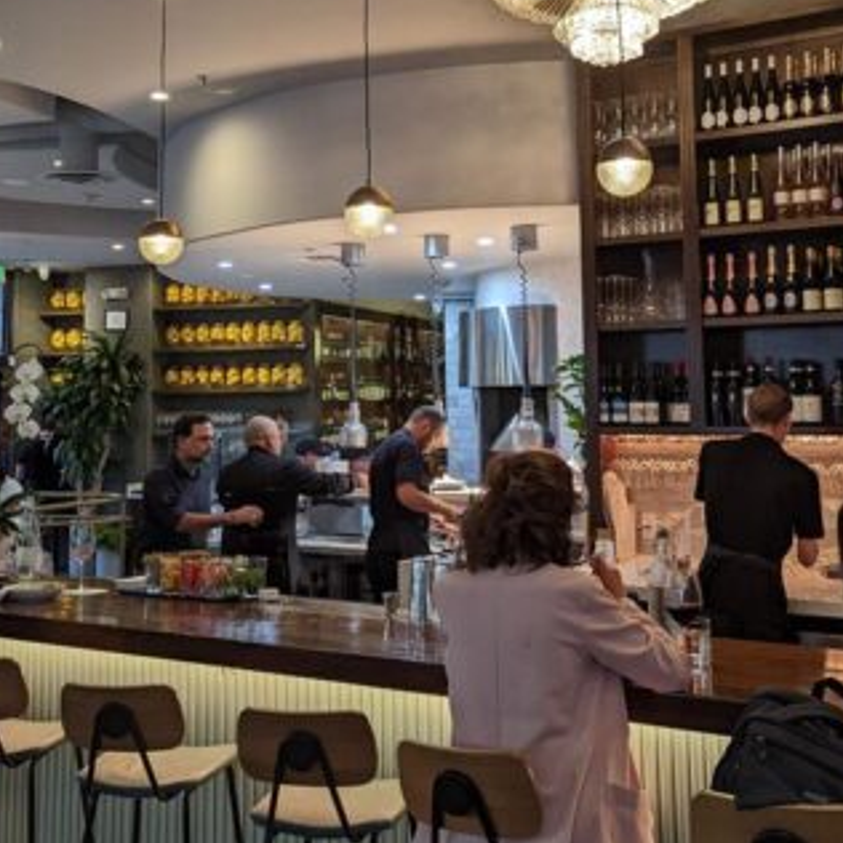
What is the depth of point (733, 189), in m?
5.73
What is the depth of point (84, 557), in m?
4.51
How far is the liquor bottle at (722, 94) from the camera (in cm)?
579.1
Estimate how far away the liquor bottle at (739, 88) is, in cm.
575.4
